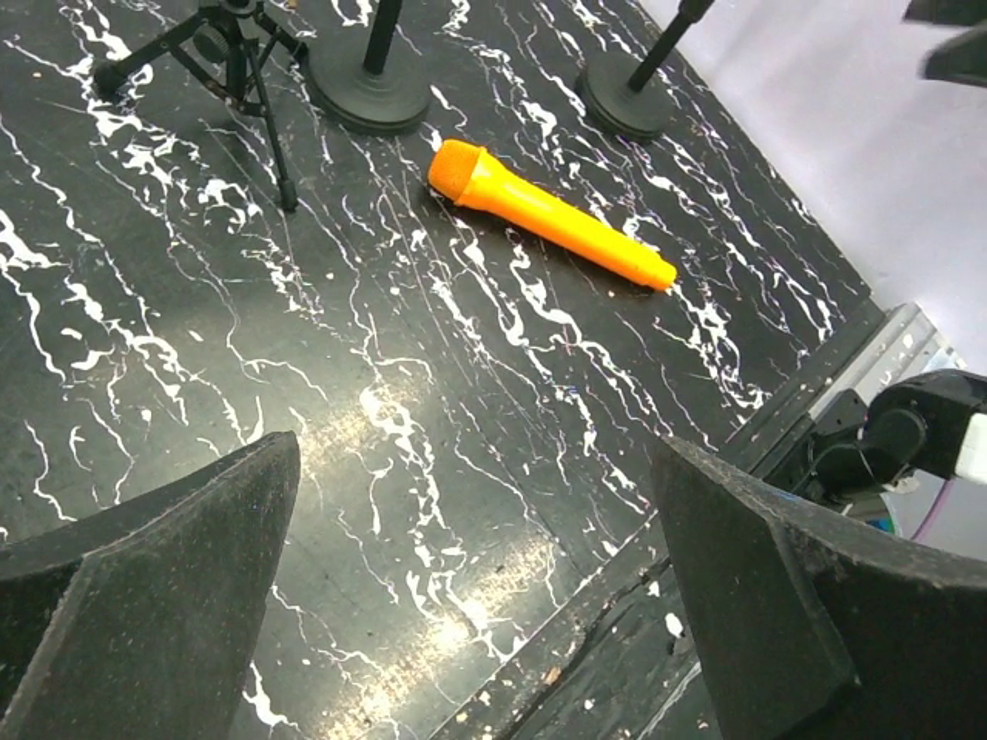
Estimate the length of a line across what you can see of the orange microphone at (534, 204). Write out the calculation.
Actual size ≈ 21.9 cm
Edge pixels: (433, 160), (663, 260)
Size in the image = √((663 − 433)² + (260 − 160)²) = 251 px
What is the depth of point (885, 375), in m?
0.642
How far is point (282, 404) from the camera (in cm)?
39.7
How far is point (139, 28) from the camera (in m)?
0.459
